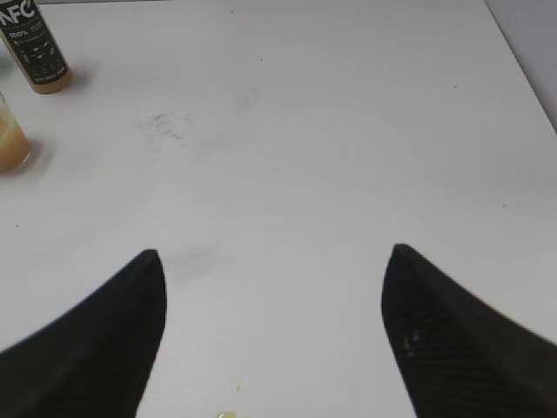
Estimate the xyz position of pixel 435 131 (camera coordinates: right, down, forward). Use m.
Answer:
(0.167, -0.067, 0.463)

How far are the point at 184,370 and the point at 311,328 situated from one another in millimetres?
98

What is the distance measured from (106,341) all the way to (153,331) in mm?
30

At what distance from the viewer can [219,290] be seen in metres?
0.35

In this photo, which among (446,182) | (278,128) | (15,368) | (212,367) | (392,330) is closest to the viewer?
(15,368)

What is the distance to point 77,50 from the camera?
22.37 inches

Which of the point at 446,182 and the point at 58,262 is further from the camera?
the point at 446,182

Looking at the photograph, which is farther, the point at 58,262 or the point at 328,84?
the point at 328,84

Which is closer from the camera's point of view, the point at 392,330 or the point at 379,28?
the point at 392,330

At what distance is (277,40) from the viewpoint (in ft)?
1.88

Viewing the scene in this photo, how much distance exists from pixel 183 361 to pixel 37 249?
172 mm

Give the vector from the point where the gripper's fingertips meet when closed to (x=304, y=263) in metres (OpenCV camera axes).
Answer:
(0.022, 0.035, 0.246)

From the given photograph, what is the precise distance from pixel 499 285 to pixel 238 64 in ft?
1.26

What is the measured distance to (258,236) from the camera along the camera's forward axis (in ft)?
1.26

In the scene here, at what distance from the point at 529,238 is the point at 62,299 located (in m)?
0.40

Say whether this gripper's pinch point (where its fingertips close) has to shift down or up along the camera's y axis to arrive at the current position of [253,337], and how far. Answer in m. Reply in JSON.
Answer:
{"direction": "down", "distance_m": 0.085}

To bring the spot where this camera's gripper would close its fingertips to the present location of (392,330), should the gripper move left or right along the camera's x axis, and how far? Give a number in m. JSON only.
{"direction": "right", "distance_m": 0.031}

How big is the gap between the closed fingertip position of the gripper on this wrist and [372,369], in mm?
228

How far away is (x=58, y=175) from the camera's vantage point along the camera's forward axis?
435 mm

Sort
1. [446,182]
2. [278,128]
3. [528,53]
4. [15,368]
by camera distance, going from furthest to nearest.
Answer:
1. [528,53]
2. [278,128]
3. [446,182]
4. [15,368]

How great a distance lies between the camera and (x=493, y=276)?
35.6 cm

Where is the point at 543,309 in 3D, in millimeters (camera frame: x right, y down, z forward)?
(207, 91, 338)

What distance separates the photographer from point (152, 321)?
107 millimetres

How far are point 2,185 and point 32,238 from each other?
8.1 centimetres

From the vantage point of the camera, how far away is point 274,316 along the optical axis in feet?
1.11

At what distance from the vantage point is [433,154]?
0.44 m

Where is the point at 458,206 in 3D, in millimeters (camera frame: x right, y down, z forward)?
(166, 13, 401)
